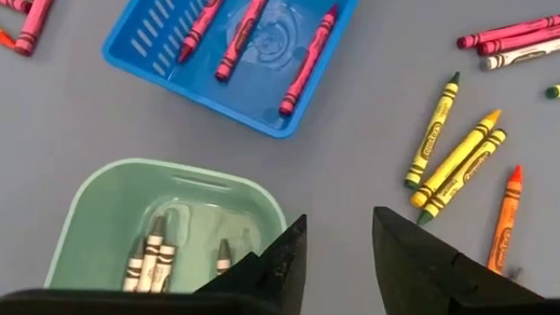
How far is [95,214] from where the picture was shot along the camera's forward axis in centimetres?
18.2

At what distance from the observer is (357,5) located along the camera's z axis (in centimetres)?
25.8

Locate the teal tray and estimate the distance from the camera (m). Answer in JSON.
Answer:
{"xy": [166, 220], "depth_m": 0.223}

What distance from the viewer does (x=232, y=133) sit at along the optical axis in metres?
0.239

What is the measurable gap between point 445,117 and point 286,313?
211 millimetres

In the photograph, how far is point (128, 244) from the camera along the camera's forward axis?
21.6 centimetres

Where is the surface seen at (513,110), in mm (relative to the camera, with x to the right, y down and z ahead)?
(167, -34, 240)

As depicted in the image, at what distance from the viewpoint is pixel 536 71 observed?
246 millimetres

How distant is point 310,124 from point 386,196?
0.071m

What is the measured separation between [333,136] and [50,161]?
0.617 feet

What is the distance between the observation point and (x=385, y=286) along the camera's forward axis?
0.088 meters

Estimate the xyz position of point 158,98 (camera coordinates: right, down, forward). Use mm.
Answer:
(-83, -40, 244)

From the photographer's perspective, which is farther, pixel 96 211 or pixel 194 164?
pixel 194 164

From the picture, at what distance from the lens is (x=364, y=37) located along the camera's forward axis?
0.830ft

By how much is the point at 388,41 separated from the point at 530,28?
0.105 m

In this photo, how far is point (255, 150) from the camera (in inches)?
9.30

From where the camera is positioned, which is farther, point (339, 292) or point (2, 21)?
point (2, 21)

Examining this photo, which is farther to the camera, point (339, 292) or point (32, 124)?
point (32, 124)
